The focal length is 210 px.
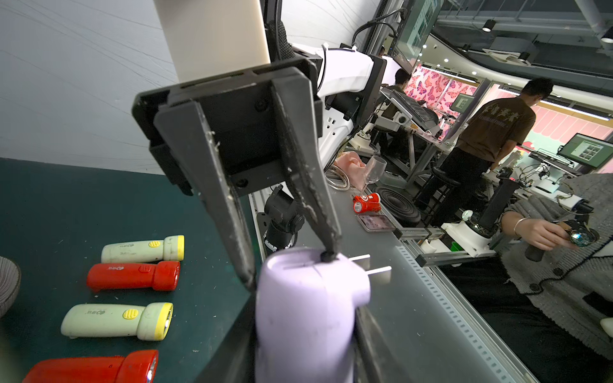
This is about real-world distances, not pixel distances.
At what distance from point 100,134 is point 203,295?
0.494 metres

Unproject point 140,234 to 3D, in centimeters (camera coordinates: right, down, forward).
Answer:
(-33.1, 9.6, 43.9)

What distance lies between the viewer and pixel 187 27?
0.391 ft

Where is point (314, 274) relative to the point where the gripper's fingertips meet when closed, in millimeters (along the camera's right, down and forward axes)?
(4, -23, -23)

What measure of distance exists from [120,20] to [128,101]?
0.538ft

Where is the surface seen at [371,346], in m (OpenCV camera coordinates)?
(0.021, 0.046, 0.066)

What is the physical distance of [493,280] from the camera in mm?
835

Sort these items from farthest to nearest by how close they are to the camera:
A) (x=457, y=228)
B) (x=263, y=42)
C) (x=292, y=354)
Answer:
1. (x=457, y=228)
2. (x=263, y=42)
3. (x=292, y=354)

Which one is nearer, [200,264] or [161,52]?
[200,264]

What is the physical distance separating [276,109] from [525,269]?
3.649 ft

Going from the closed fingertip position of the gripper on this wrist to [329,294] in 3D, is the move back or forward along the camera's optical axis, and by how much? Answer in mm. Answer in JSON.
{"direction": "back", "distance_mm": 26}

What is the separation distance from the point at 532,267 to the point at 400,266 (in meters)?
0.546

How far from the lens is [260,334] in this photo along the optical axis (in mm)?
72

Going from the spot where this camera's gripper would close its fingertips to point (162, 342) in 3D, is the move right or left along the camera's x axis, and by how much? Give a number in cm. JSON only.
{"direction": "left", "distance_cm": 20.7}

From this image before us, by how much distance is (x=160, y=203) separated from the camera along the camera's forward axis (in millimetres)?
519

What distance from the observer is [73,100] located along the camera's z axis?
503 millimetres

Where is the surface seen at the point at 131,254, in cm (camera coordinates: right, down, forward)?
(-29.3, 11.2, 36.7)

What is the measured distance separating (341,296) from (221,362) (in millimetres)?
39

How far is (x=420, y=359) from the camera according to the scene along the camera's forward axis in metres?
0.437

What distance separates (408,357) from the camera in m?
0.432

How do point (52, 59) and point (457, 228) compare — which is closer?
point (52, 59)

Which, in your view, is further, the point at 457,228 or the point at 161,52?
the point at 457,228

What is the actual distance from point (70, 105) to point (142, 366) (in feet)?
1.895

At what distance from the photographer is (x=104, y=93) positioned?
20.25 inches

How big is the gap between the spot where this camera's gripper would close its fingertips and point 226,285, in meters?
0.380

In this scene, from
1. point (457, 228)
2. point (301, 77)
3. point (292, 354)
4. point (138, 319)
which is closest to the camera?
point (292, 354)

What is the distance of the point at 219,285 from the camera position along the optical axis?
0.413m
